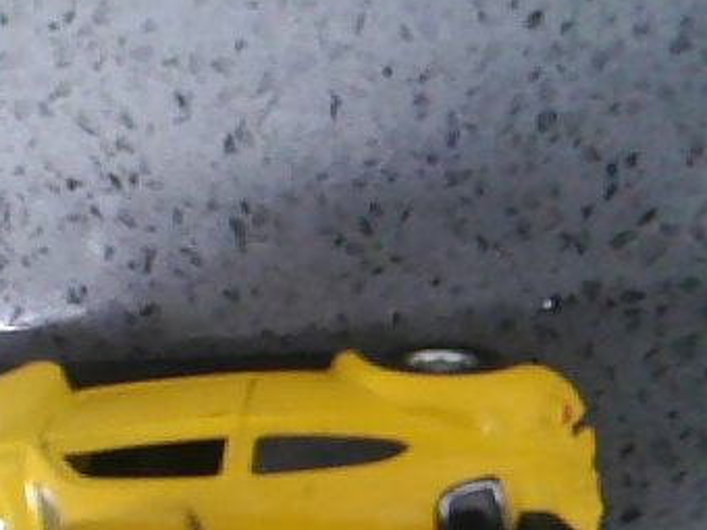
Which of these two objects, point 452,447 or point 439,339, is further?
point 439,339

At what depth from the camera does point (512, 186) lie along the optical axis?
0.482 ft

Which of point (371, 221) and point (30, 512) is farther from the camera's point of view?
point (371, 221)

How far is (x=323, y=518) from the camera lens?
115 millimetres

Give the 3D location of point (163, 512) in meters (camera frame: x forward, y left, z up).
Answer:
(0.114, 0.022, -0.028)

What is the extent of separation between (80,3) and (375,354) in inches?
2.54

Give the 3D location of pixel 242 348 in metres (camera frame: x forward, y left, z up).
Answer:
(0.150, 0.016, -0.012)

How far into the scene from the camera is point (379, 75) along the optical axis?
5.67 inches

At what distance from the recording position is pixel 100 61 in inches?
5.61

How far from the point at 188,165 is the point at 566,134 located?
0.053 m

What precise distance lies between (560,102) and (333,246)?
0.037 meters

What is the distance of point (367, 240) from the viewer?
0.147 m

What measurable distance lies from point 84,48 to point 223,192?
0.027m

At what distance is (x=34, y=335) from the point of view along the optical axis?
0.487 feet

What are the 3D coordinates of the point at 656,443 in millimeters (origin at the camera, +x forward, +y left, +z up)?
(154, -44, -26)

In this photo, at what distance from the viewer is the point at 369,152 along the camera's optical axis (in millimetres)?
146

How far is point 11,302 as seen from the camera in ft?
0.484

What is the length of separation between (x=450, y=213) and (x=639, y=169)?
0.026 meters

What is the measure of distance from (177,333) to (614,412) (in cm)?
6.5

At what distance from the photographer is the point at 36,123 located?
0.144 metres

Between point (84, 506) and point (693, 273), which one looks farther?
point (693, 273)
